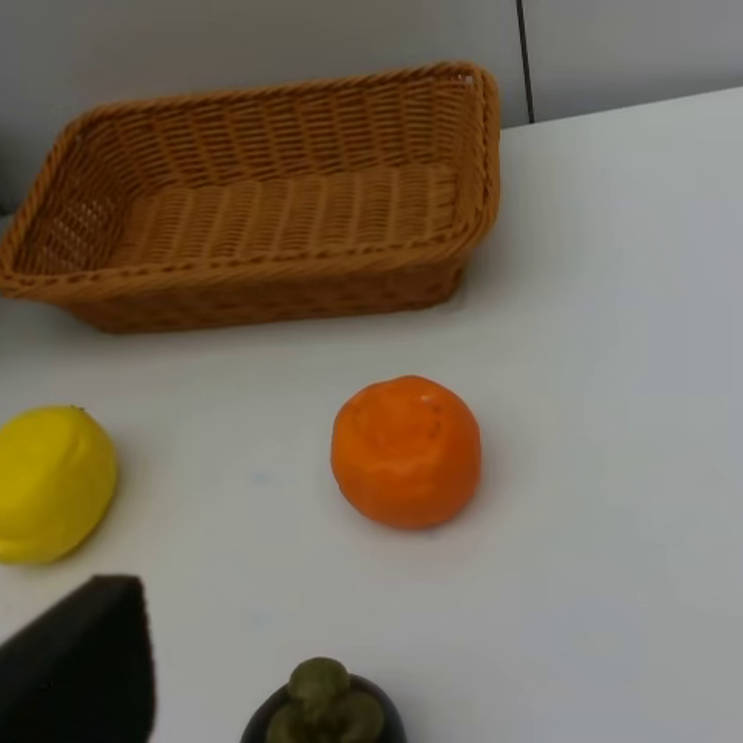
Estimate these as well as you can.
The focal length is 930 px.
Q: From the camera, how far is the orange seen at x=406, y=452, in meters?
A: 0.416
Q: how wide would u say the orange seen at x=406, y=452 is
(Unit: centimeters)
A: 7.0
